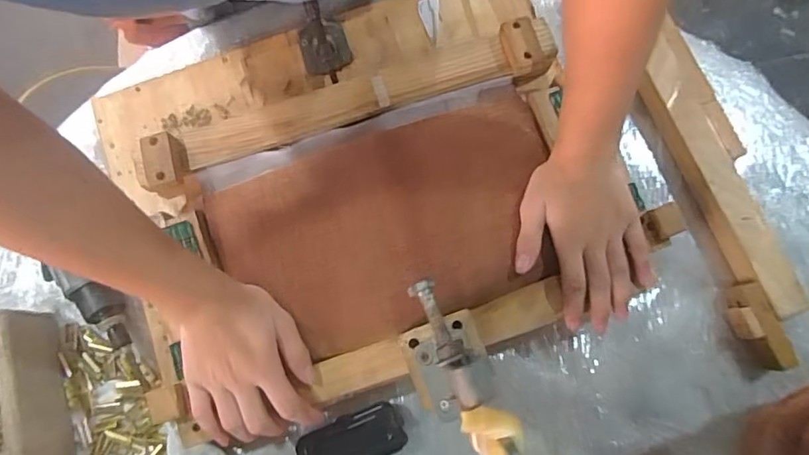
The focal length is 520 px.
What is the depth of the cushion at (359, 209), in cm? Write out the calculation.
Edges: (224, 267), (547, 150)
Actual size: about 35.6 cm
Size in pixels = sqrt((547 - 224)^2 + (267 - 150)^2) = 344 px
Distance = focal length * actual size / size in pixels = 520 * 35.6 / 344 = 53.8 cm
